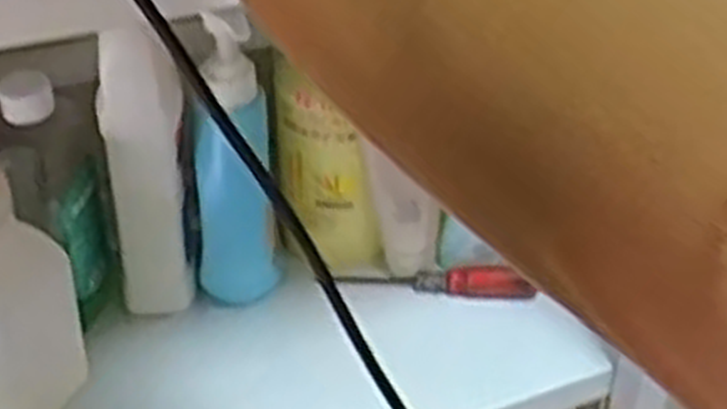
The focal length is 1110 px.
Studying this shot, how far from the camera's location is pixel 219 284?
74.8cm

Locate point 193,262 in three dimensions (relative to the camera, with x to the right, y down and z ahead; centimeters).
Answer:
(-11.2, 3.8, 73.8)

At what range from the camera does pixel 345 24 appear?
0.275 meters

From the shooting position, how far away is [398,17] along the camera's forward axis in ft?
0.848

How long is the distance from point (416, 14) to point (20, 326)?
431 mm

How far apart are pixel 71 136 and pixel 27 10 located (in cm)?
25.2

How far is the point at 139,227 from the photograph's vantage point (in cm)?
70.6

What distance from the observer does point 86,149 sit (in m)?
0.669

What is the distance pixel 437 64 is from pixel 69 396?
1.579 ft

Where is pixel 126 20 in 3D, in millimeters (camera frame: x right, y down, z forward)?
(-132, -103, 614)

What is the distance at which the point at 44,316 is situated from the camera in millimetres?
636

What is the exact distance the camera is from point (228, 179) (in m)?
0.703

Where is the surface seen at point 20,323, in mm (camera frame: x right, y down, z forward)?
(-188, 64, 620)

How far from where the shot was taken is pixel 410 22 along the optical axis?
0.840 ft

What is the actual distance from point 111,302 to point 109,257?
0.099ft

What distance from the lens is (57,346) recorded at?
2.133 feet
